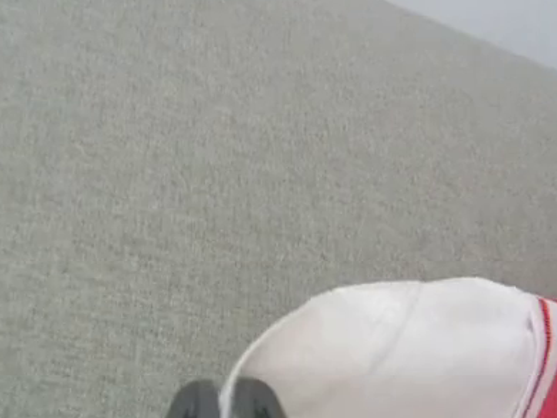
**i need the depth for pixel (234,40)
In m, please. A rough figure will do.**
0.35

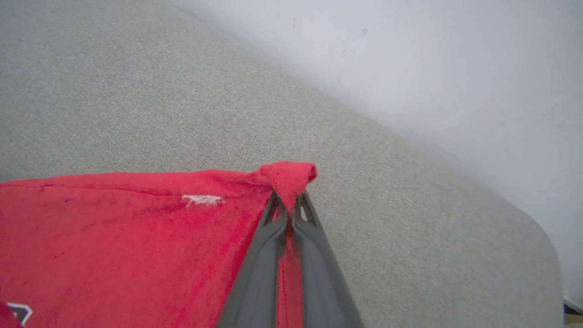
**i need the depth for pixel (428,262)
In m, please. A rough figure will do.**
0.22

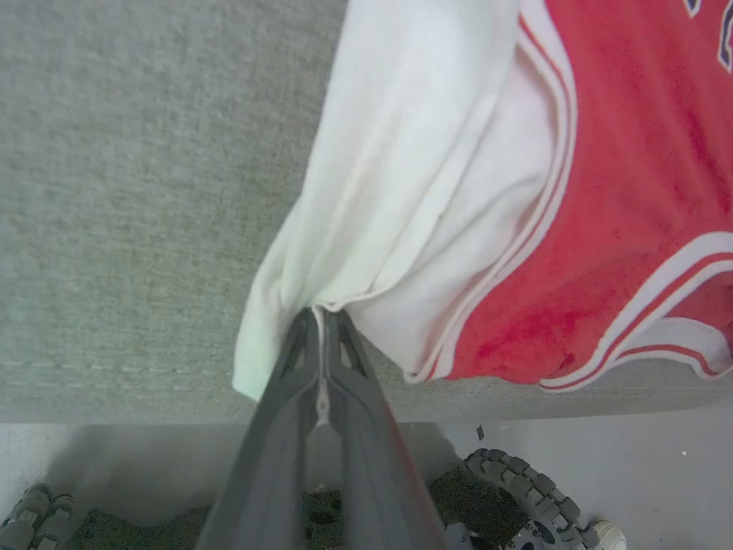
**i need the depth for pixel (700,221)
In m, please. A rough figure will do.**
0.16

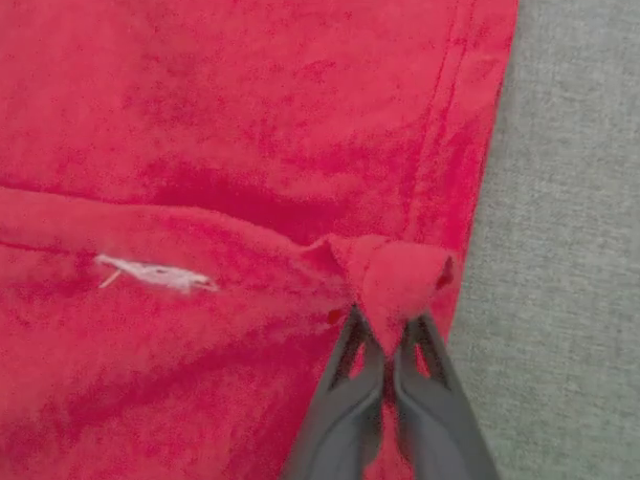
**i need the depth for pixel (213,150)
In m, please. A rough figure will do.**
0.15

